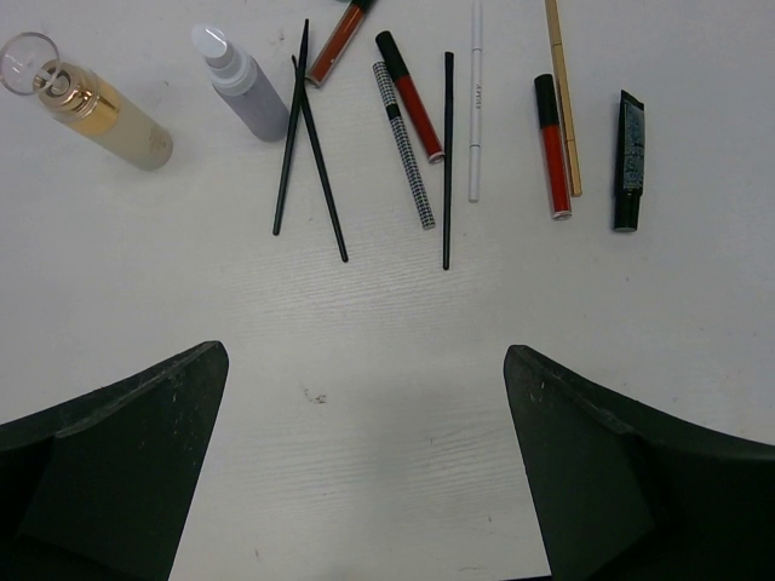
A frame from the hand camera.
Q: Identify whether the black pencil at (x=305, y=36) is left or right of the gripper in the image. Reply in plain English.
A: Pretty sure it's left.
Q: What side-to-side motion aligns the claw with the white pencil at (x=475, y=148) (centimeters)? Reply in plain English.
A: 7.1cm to the right, more or less.
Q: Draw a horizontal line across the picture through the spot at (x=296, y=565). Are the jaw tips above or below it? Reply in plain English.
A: The jaw tips appear above the spot at (x=296, y=565) in the picture.
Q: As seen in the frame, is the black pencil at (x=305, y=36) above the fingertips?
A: Yes.
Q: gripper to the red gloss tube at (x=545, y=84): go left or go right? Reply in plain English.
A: The red gloss tube at (x=545, y=84)? right.
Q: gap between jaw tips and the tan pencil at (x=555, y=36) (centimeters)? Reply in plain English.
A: I estimate 31.4cm.
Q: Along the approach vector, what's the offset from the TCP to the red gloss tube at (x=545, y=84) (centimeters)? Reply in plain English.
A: Close to 24.9cm.
